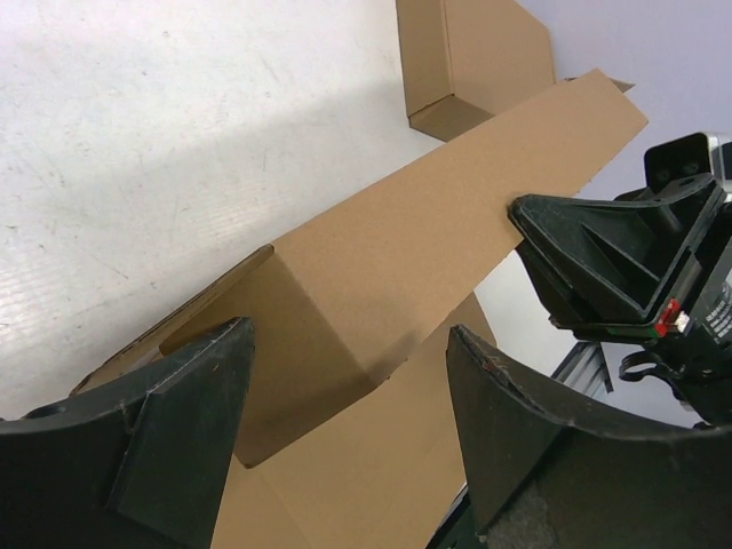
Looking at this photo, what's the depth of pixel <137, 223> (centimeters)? 29.4 cm.
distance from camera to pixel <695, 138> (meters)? 0.277 m.
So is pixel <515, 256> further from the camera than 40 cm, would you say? Yes.
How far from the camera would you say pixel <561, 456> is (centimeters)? 6.4 cm.
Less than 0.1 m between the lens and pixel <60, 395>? No.
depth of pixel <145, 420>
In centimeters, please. 7.7 cm.
